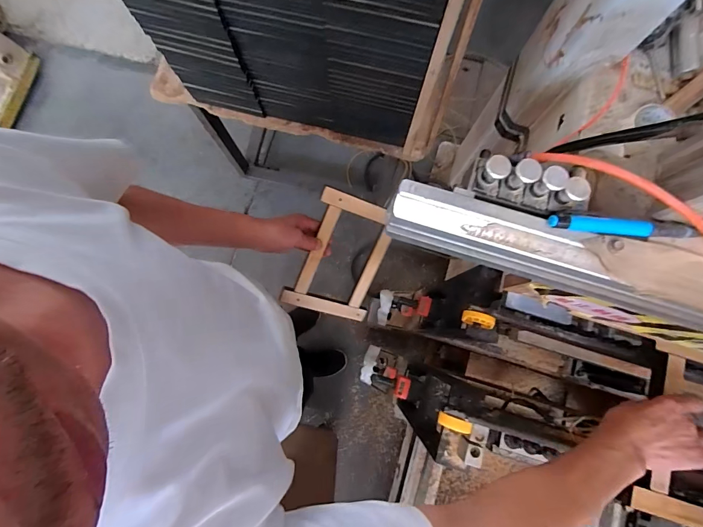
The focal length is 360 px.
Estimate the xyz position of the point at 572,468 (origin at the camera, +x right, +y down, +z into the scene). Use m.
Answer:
(0.231, 0.214, 0.372)

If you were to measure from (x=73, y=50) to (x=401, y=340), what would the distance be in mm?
2549

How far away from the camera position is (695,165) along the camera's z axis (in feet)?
0.895

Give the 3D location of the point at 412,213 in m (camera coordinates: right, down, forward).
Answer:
(0.053, -0.043, 0.307)

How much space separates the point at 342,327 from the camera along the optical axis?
1.576 metres

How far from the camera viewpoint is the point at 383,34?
1.909 feet

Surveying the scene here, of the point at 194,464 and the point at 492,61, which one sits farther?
the point at 492,61

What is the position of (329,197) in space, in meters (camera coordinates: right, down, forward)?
(-0.039, -0.118, 0.636)

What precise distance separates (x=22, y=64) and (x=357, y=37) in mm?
2395

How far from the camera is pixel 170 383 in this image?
219 mm

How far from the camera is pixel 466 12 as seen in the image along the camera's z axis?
518 millimetres

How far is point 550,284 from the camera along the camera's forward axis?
371 millimetres

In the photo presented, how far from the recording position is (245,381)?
0.300 m

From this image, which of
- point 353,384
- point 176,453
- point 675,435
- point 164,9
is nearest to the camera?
point 176,453

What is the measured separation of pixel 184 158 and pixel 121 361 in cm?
185.7

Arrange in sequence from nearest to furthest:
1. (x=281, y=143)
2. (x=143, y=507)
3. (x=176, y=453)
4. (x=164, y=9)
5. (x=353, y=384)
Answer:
(x=143, y=507)
(x=176, y=453)
(x=164, y=9)
(x=353, y=384)
(x=281, y=143)

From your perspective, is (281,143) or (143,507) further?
(281,143)

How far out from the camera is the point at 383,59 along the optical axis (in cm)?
63.9

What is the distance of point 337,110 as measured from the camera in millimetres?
847

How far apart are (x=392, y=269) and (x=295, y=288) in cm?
98.2

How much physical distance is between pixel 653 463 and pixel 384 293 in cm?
79.1

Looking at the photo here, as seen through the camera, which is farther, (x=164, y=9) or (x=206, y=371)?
(x=164, y=9)

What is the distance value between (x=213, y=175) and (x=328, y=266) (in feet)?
2.412
